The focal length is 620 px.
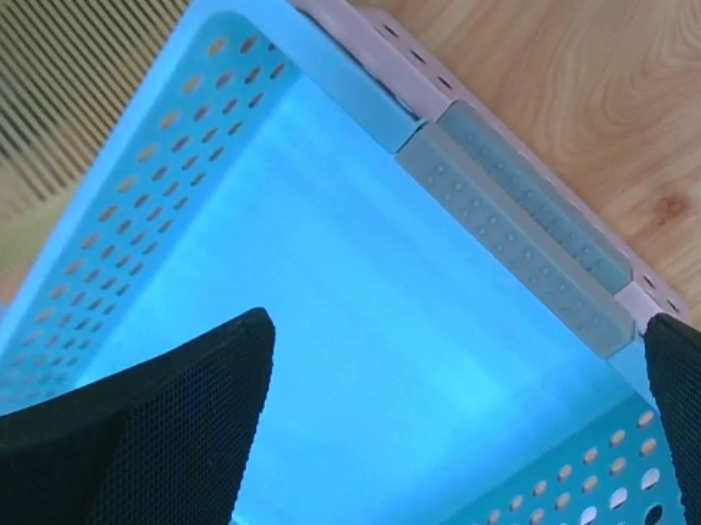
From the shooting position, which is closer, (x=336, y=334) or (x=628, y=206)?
(x=628, y=206)

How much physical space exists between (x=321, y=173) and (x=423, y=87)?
0.356 feet

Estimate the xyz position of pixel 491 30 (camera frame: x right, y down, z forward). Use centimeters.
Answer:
(5.8, -9.6, 24.9)

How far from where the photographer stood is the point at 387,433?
0.34m

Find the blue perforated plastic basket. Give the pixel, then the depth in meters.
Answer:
(184, 220), 0.320 meters

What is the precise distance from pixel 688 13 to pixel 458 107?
0.11m

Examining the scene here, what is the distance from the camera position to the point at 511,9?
0.24 metres

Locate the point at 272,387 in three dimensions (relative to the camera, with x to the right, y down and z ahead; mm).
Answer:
(-41, 69, 361)

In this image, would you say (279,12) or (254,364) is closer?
(254,364)

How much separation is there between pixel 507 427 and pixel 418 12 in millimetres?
199

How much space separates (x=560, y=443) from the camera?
0.29 meters

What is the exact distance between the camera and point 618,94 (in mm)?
239

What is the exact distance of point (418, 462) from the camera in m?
0.34

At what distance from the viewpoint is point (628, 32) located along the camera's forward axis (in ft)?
0.75

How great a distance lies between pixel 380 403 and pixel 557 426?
0.307 ft

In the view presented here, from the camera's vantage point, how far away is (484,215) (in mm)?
158

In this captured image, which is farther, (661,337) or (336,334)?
(336,334)

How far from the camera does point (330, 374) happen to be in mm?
339
